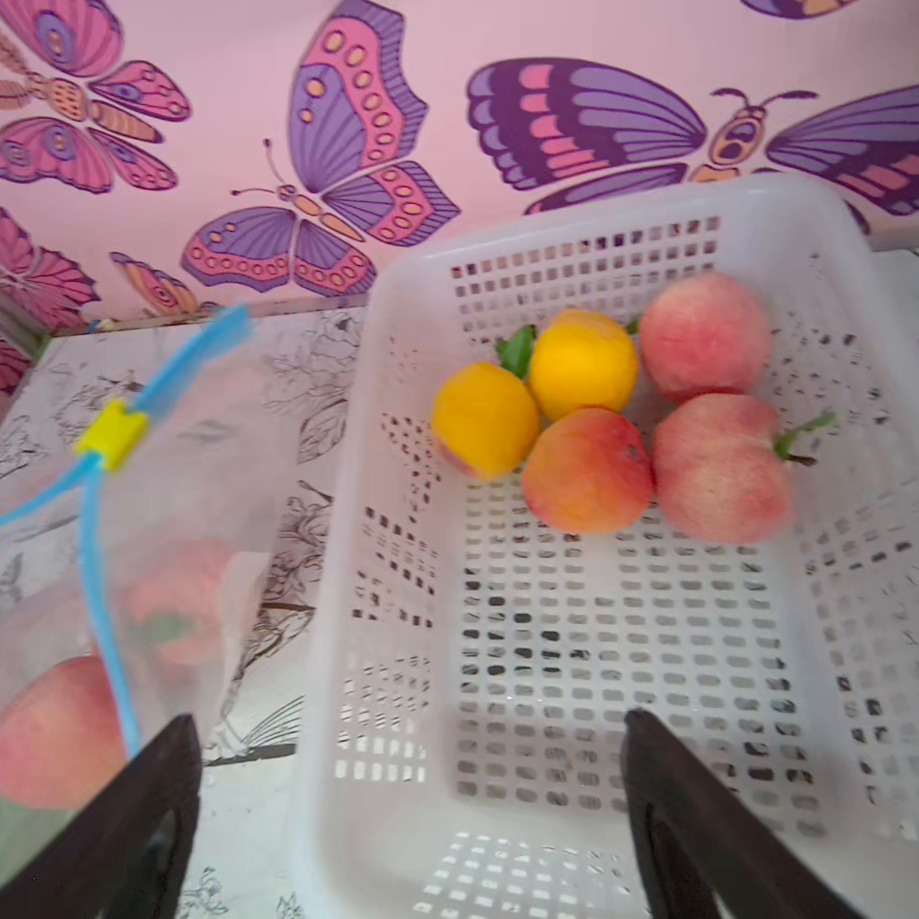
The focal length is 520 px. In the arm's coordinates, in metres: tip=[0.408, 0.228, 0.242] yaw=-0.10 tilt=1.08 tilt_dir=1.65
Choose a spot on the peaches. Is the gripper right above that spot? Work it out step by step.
Peaches: at (721, 469)
Spot straight below the gripper: (548, 797)
Error right in the picture ~ 0.111 m
Error up in the picture ~ 0.128 m
Picture right, in the arm's axes = (cos(yaw), sin(yaw)) = (cos(-0.10), sin(-0.10)) = (0.995, -0.100)
Picture up, in the arm's axes = (-sin(yaw), cos(yaw)) = (0.100, 0.995)
Move = error right * picture right + error up * picture up = 0.111 * (0.995, -0.100) + 0.128 * (0.100, 0.995) = (0.123, 0.116) m
Goal = tip + move = (0.408, 0.228) + (0.123, 0.116) = (0.531, 0.344) m
Distance to move = sqrt(0.123**2 + 0.116**2) = 0.169 m
Lined up (within 0.02 m)? 0.169 >= 0.02, so no
